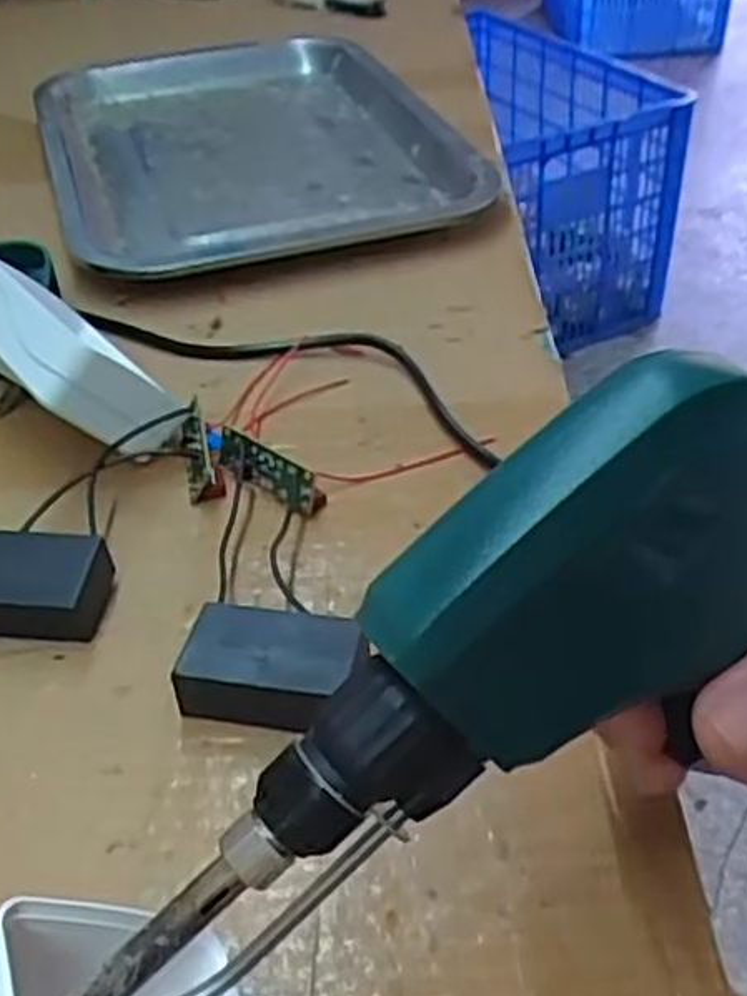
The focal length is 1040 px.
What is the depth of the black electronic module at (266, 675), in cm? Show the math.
Edges: (180, 653), (346, 677)
True size ≈ 4.6 cm
Size in the image = √((346 - 180)² + (677 - 653)²) = 168 px
Depth = focal length · true size / size in the image = 1040 · 4.6 / 168 = 28.5 cm
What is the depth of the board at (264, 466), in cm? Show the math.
Edges: (219, 440), (325, 505)
True size ≈ 4.3 cm
Size in the image = √((325 - 219)² + (505 - 440)²) = 124 px
Depth = focal length · true size / size in the image = 1040 · 4.3 / 124 = 36.1 cm
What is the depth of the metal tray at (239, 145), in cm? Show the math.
Edges: (62, 233), (492, 162)
True size ≈ 24.7 cm
Size in the image = √((492 - 62)² + (233 - 162)²) = 436 px
Depth = focal length · true size / size in the image = 1040 · 24.7 / 436 = 58.9 cm
